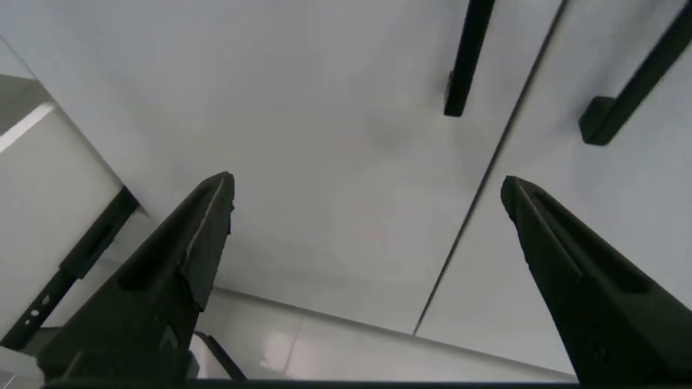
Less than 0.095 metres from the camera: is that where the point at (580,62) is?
No.
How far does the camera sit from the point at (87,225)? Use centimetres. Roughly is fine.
About 38 centimetres.
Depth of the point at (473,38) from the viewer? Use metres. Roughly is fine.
About 0.16 metres.
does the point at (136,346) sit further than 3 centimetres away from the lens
Yes.
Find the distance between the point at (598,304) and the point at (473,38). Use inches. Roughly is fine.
About 5 inches.
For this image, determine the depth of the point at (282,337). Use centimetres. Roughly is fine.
About 60 centimetres.
